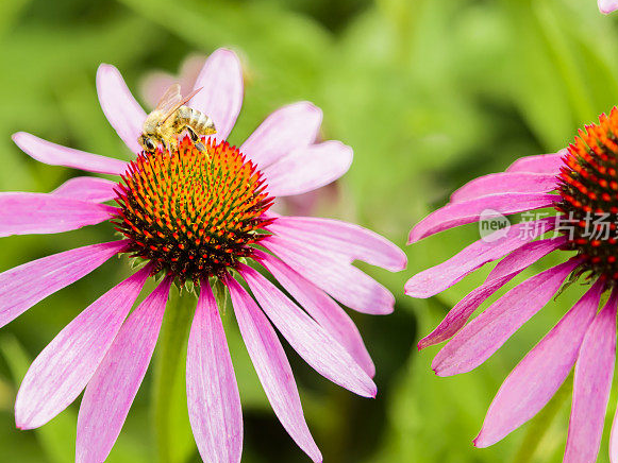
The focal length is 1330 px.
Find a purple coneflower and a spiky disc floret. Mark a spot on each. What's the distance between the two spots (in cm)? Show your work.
Purple coneflower: at (194, 254), depth ~ 25.2 cm
Spiky disc floret: at (193, 209), depth ~ 25.5 cm
Difference in the image plane ~ 0.8 cm
Depth difference = 25.5 - 25.2 = 0.3 cm
Straight-line distance = sqrt(difference in the image plane**2 + depth difference**2) = sqrt(0.8**2 + 0.3**2) = 0.9 cm
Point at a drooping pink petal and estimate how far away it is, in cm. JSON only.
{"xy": [214, 393], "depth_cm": 23.5}
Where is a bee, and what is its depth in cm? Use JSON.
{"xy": [174, 122], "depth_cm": 27.2}
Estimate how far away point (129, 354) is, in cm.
24.0
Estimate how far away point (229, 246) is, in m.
0.258
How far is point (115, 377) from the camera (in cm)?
23.6
